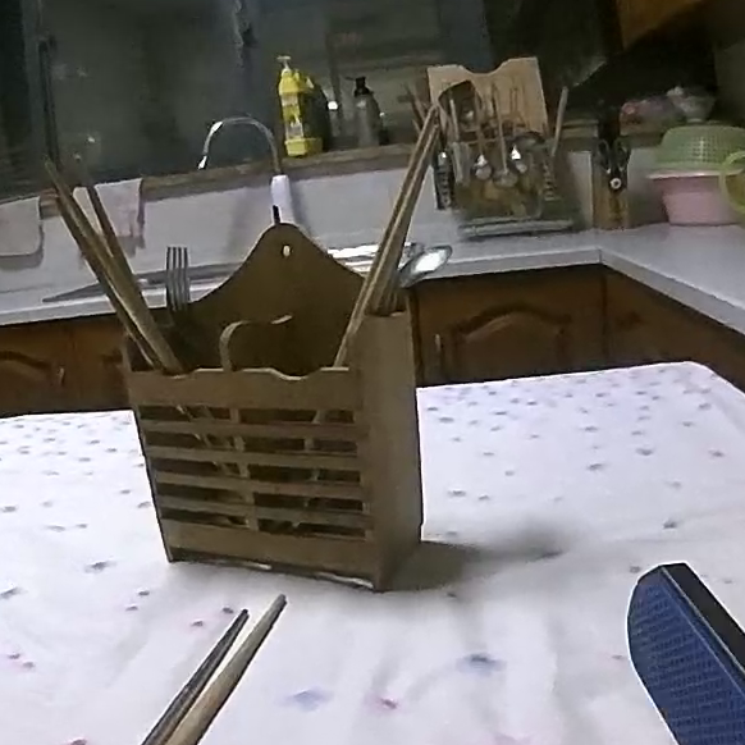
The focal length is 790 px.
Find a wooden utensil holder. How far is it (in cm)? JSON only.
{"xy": [268, 466], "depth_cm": 40.1}
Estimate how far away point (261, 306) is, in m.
0.454
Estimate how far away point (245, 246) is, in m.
2.029
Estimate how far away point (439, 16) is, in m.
2.010
